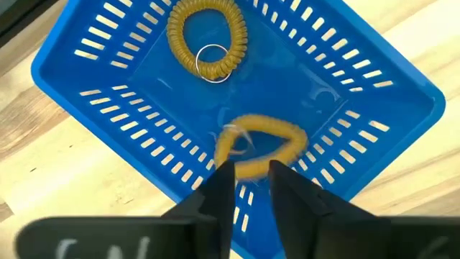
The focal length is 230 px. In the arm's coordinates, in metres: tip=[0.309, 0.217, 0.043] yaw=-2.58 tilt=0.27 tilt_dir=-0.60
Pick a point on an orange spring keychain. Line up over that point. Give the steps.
Orange spring keychain: pixel (262, 144)
Where the gripper would land: (255, 151)
Error right in the picture ≈ 0.005 m
Error up in the picture ≈ 0.006 m
Picture right, in the arm's axes = (cos(yaw), sin(yaw)) = (cos(-2.58), sin(-2.58)) = (-0.846, -0.533)
Picture up, in the arm's axes = (-sin(yaw), cos(yaw)) = (0.533, -0.846)
Move = error right × picture right + error up × picture up = 0.005 × (-0.846, -0.533) + 0.006 × (0.533, -0.846) = (-0.001, -0.008) m
Target = tip + move = (0.309, 0.217) + (-0.001, -0.008) = (0.308, 0.209) m
Length of the move = √((-0.001)² + (-0.008)²) = 0.008 m
Lined up before moving (within 0.02 m)? 0.008 < 0.02, so yes
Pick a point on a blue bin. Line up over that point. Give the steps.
Blue bin: pixel (93, 86)
Where the gripper would land: (255, 151)
Error right in the picture ≈ -0.090 m
Error up in the picture ≈ 0.043 m
Picture right, in the arm's axes = (cos(yaw), sin(yaw)) = (cos(-2.58), sin(-2.58)) = (-0.846, -0.533)
Picture up, in the arm's axes = (-sin(yaw), cos(yaw)) = (0.533, -0.846)
Move = error right × picture right + error up × picture up = -0.090 × (-0.846, -0.533) + 0.043 × (0.533, -0.846) = (0.099, 0.012) m
Target = tip + move = (0.309, 0.217) + (0.099, 0.012) = (0.408, 0.229) m
Length of the move = √(0.099² + 0.012²) = 0.100 m
Lined up before moving (within 0.02 m)? 0.100 ≥ 0.02, so no
